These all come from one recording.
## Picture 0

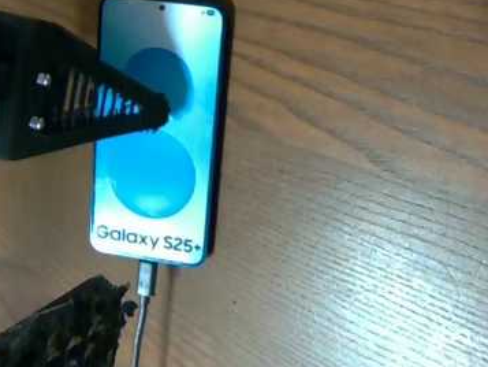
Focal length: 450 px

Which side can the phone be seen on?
Left
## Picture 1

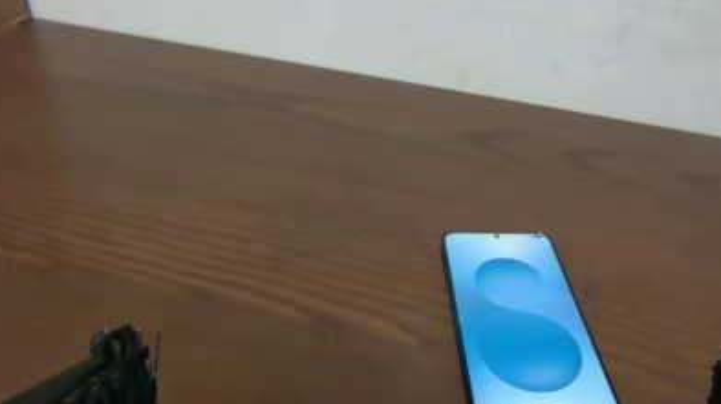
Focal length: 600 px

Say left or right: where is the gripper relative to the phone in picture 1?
Left
